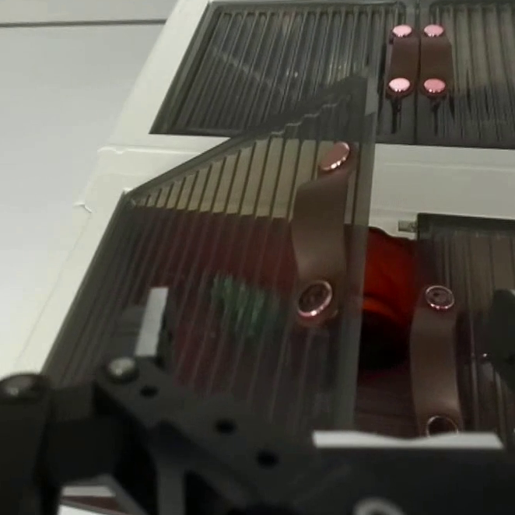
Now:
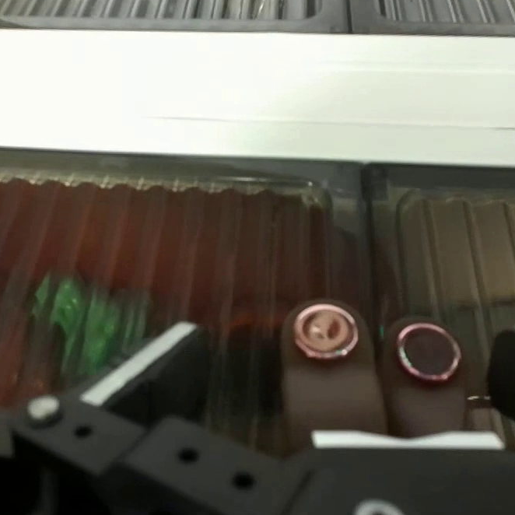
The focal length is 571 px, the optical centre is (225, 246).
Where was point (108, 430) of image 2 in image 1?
on the gripper
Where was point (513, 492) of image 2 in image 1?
on the gripper
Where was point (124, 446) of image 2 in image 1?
on the gripper
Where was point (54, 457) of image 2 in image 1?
on the gripper
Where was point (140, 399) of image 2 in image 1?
on the gripper
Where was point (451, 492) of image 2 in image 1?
on the gripper
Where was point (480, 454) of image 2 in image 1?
on the gripper
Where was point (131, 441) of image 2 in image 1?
on the gripper
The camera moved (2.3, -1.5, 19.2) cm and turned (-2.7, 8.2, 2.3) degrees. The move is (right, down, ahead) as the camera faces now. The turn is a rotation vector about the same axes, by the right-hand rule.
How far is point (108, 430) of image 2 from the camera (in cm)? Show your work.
Match in image 1: it moves with the camera, so can't triangulate
Depth ≈ 9.5 cm
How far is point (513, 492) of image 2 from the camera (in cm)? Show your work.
Match in image 1: it moves with the camera, so can't triangulate
Depth ≈ 7.9 cm
